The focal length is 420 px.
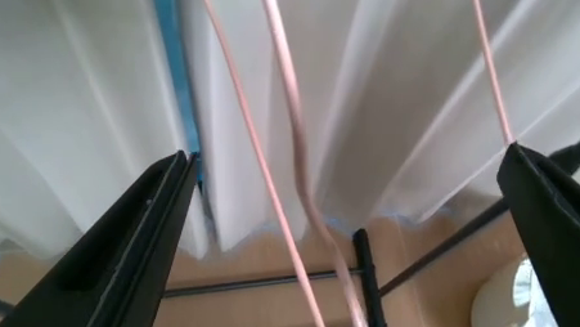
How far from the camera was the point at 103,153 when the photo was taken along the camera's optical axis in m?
0.74

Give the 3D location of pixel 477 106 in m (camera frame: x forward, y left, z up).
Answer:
(0.791, -0.361, 0.110)

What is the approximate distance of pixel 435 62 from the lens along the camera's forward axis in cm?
61.4

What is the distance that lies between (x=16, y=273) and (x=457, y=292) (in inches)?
47.49

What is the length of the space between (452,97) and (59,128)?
0.58 meters

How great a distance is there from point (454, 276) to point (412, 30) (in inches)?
34.93

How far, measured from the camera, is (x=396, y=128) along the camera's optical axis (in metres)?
0.77

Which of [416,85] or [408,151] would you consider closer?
[416,85]

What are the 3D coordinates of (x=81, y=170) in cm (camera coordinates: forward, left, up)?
(72.8, 34.8, -1.2)

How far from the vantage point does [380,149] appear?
851mm

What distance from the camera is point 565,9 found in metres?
0.57

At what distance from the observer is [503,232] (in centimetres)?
132.4

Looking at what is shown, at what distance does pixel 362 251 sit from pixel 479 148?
0.48m

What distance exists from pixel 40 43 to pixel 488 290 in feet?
3.60

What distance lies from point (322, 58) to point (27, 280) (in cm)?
101.7

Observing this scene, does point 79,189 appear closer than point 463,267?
Yes

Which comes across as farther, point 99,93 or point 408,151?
point 408,151

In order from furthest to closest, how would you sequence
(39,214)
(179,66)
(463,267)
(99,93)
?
1. (463,267)
2. (39,214)
3. (99,93)
4. (179,66)

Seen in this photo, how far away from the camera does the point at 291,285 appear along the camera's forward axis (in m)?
1.17

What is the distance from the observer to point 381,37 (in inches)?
24.08

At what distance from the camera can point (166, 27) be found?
0.47 meters

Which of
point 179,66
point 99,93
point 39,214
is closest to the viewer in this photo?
point 179,66

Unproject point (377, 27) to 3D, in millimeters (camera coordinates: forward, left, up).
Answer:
(564, -118, 182)
